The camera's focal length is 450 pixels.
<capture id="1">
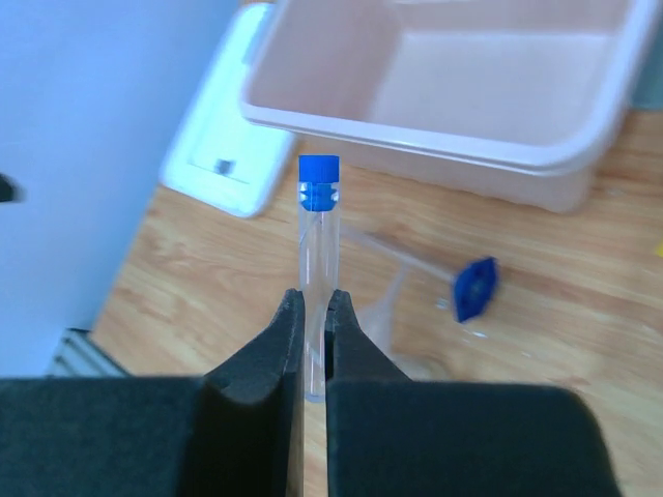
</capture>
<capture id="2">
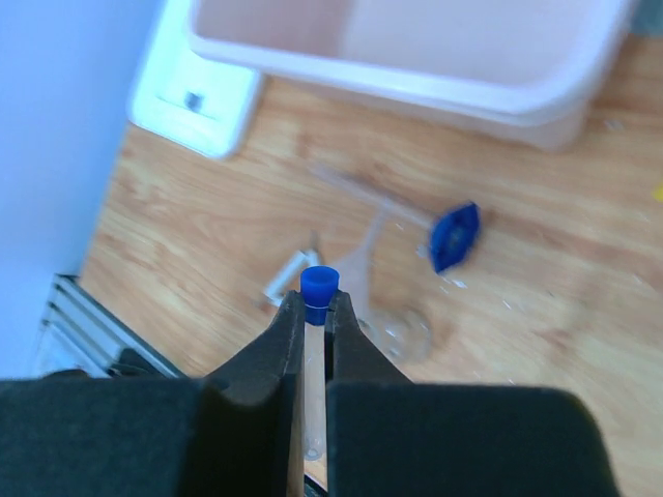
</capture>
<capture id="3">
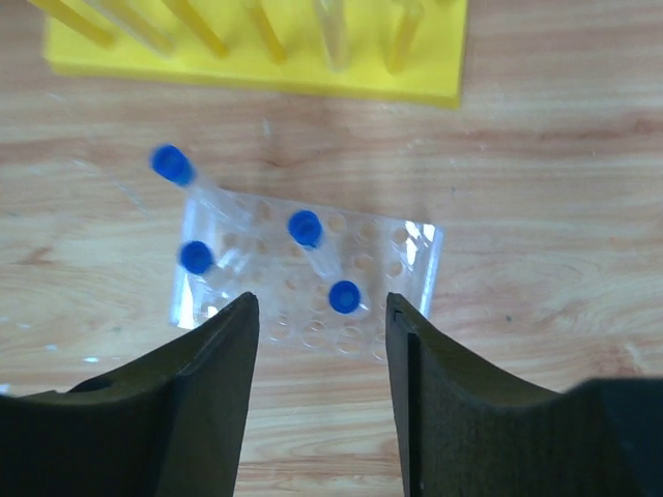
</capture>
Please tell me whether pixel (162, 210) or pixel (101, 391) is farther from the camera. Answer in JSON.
{"answer": "pixel (162, 210)"}

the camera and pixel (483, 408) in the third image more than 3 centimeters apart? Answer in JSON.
{"answer": true}

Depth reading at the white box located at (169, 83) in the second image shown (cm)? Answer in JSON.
{"answer_cm": 57.6}

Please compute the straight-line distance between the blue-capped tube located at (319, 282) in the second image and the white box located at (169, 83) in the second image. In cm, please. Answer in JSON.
{"answer_cm": 53.3}

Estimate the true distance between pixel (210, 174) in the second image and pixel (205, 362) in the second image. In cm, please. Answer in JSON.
{"answer_cm": 21.3}

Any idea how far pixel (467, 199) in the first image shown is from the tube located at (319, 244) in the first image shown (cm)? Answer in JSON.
{"answer_cm": 29.5}

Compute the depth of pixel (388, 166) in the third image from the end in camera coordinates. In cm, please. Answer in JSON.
{"answer_cm": 40.4}

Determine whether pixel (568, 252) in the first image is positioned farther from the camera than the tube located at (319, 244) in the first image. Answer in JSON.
{"answer": true}

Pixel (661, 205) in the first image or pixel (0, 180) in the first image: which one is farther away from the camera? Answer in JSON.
{"answer": "pixel (661, 205) in the first image"}

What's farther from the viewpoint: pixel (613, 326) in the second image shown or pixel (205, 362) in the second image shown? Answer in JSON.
{"answer": "pixel (205, 362) in the second image shown"}

